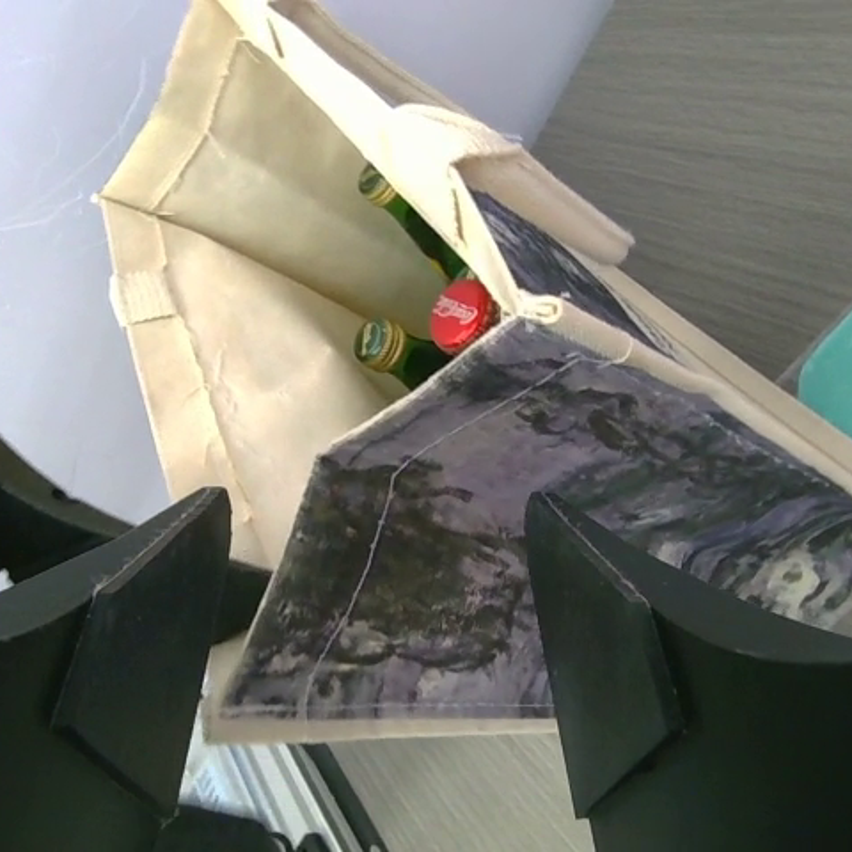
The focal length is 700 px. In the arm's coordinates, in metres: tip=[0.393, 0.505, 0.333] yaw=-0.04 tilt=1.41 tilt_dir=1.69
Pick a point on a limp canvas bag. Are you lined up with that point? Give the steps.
Limp canvas bag: pixel (378, 492)
Going straight down, the gripper lands at: (826, 661)
Offset right in the image ≈ -0.020 m
Offset up in the image ≈ 0.015 m
Image right, in the arm's axes = (cos(yaw), sin(yaw)) = (cos(-0.04), sin(-0.04)) = (0.999, -0.040)
Image up, in the arm's axes = (-sin(yaw), cos(yaw)) = (0.040, 0.999)
Move = offset right * image right + offset up * image up = -0.020 * (0.999, -0.040) + 0.015 * (0.040, 0.999) = (-0.019, 0.016) m
New position = tip + move = (0.393, 0.505) + (-0.019, 0.016) = (0.374, 0.521) m
Length of the move = sqrt((-0.019)^2 + 0.016^2) = 0.025 m
Lined up (within 0.02 m)? 0.025 >= 0.02, so no
